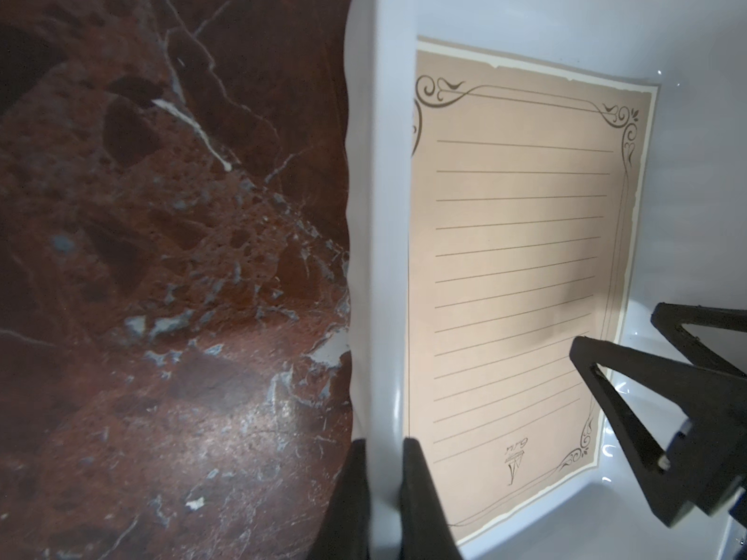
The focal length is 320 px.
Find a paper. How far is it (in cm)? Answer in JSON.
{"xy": [531, 141], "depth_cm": 15.8}
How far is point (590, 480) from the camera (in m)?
0.246
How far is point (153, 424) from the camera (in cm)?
11.5
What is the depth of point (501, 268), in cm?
16.5
